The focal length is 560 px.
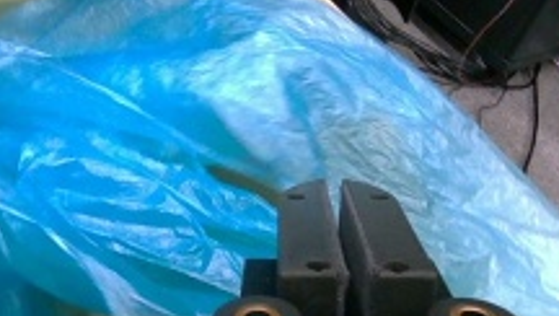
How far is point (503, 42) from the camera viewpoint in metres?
1.576

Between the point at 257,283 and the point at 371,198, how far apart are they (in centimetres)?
2.7

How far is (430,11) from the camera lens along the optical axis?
5.374 feet

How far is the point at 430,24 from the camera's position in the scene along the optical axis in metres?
1.671

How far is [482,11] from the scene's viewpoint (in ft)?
5.076

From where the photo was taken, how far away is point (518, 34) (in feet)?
5.047

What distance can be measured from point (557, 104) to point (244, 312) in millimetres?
1887

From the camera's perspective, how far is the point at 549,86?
180.1cm

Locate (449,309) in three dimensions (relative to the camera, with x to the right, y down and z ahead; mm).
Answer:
(22, 19, 71)

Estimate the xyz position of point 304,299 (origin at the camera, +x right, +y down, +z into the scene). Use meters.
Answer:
(0.003, 0.020, 0.076)

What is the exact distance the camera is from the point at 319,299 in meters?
0.077

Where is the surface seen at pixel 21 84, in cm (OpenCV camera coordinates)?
(-7.1, -2.0, 15.7)

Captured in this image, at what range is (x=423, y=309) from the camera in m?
0.074

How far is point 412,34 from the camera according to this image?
171.9 centimetres

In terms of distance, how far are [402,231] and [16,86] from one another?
0.119 meters
